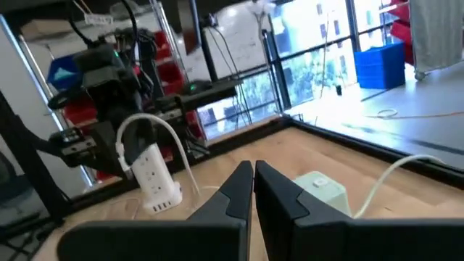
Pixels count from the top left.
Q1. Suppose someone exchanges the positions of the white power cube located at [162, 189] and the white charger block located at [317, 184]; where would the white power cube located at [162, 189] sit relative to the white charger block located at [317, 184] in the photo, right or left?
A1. right

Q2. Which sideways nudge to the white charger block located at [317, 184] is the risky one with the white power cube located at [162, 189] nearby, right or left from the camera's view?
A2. left

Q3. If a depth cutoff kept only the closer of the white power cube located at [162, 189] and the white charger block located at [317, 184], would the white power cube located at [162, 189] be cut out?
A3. yes

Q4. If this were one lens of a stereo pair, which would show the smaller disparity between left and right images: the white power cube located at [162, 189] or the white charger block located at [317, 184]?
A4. the white power cube

